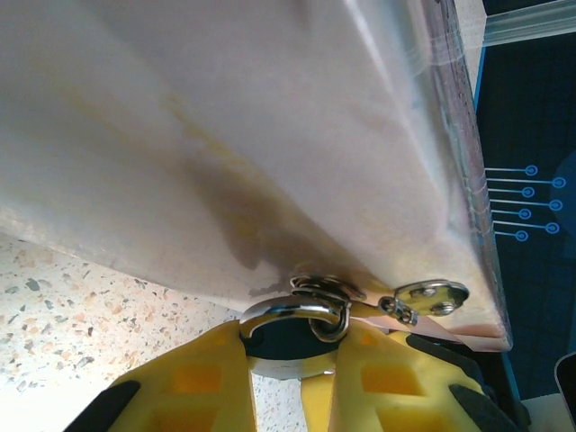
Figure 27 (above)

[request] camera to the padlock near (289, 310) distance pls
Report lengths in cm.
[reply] 7.9 centimeters
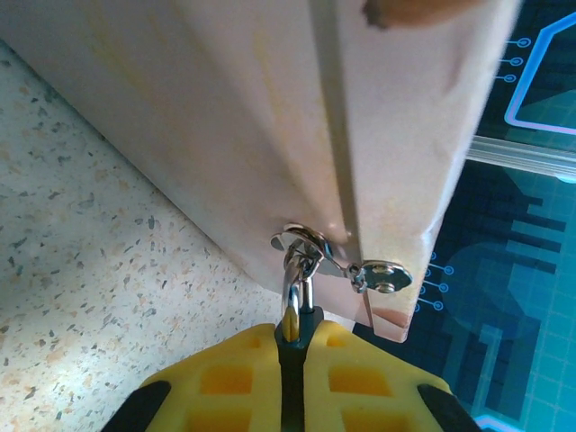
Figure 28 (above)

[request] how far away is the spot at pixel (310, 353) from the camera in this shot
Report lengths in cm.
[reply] 7.3 centimeters
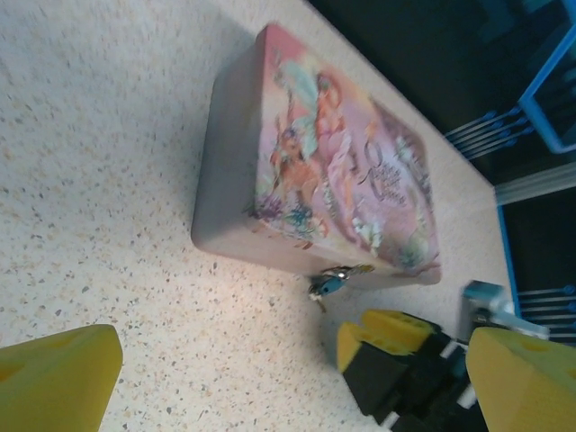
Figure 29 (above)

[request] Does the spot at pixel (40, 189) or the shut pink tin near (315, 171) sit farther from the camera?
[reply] The shut pink tin near (315, 171)
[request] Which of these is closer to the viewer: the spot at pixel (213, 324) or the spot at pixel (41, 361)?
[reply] The spot at pixel (41, 361)
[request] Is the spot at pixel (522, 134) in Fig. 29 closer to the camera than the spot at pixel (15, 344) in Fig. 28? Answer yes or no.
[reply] No
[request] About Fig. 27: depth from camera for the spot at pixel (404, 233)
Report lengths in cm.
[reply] 6.5 centimeters
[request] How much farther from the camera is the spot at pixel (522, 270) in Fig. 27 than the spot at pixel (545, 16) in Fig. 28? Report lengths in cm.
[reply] 9.8 centimeters
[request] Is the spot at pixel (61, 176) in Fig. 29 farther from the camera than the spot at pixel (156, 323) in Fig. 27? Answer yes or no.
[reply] Yes
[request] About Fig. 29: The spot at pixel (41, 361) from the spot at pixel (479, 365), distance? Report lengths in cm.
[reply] 10.0 centimeters
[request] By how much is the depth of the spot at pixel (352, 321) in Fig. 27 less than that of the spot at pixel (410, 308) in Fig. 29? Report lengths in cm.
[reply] 37.5 centimeters
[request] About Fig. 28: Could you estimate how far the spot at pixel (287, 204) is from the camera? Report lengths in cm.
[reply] 8.4 centimeters
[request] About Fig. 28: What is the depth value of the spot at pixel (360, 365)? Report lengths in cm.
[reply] 7.0 centimeters
